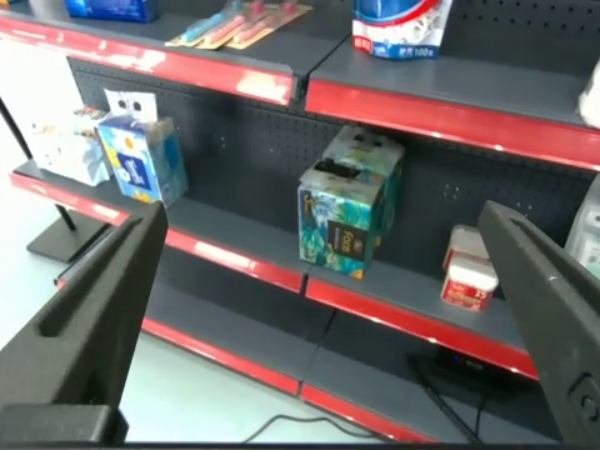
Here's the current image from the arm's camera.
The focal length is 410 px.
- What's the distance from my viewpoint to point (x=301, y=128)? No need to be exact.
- Around 36 inches
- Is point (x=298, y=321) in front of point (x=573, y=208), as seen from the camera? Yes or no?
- No
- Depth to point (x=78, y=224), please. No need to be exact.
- Around 63 inches
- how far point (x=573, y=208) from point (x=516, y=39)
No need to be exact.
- Around 14 inches
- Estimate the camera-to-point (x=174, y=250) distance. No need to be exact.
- Around 52 inches
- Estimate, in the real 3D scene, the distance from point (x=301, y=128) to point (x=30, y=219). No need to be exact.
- Around 54 inches
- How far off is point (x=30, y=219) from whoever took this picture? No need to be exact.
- Around 66 inches
